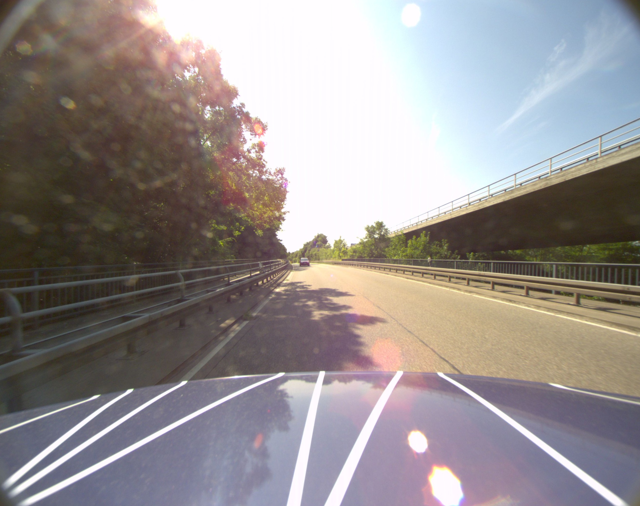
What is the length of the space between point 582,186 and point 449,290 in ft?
40.1

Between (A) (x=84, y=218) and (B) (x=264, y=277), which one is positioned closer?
(A) (x=84, y=218)

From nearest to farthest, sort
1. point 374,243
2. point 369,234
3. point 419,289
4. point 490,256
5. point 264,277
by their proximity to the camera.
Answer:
point 419,289 → point 264,277 → point 374,243 → point 369,234 → point 490,256

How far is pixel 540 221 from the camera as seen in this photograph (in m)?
18.5

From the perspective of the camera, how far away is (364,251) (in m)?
33.9

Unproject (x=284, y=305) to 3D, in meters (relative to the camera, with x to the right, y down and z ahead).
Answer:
(-1.22, 1.82, 7.92)

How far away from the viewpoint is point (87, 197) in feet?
23.9

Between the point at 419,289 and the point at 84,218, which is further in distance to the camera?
the point at 419,289

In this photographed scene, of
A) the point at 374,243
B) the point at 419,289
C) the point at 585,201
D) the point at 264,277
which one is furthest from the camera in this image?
the point at 374,243

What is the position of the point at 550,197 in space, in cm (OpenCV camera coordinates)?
(1578, -378, 1557)

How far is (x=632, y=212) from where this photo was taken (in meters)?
13.4

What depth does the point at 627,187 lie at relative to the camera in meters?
13.1

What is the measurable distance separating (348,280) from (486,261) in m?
68.0

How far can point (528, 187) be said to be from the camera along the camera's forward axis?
15.0 metres

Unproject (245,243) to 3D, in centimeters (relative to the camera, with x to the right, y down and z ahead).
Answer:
(-913, -112, 2830)

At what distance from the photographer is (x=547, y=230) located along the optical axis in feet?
60.2

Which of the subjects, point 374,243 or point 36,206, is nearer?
point 36,206

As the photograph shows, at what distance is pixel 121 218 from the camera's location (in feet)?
30.4

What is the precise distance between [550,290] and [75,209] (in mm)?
13563

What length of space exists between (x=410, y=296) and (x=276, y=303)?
17.1ft

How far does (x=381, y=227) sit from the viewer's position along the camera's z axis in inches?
1308

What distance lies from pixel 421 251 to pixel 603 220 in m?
11.4

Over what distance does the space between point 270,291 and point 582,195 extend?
68.8 feet
